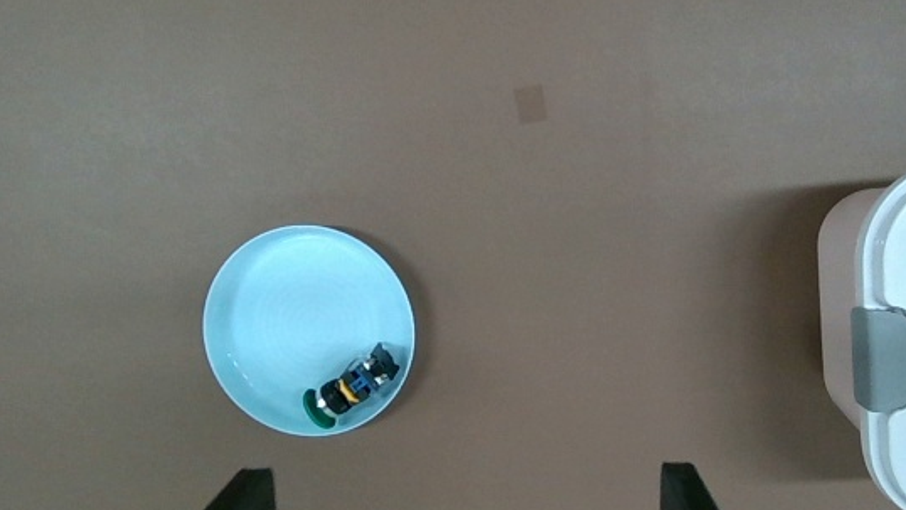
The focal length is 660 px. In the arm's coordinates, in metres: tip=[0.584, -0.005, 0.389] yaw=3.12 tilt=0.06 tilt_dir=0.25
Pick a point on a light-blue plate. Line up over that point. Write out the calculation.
Light-blue plate: at (303, 300)
Going straight down, the gripper lands at: (529, 257)
Offset right in the picture ≈ -0.199 m
Offset up in the picture ≈ -0.035 m
Picture right, in the arm's axes = (cos(yaw), sin(yaw)) = (cos(3.12), sin(3.12)) = (-1.000, 0.022)
Picture up, in the arm's axes = (-sin(yaw), cos(yaw)) = (-0.022, -1.000)
Move = offset right × picture right + offset up × picture up = -0.199 × (-1.000, 0.022) + (-0.035) × (-0.022, -1.000) = (0.200, 0.031) m
New position = tip + move = (0.584, -0.005) + (0.200, 0.031) = (0.784, 0.026) m
Length of the move = √(0.200² + 0.031²) = 0.202 m
Lined up before the move (within 0.02 m)? 0.202 ≥ 0.02, so no
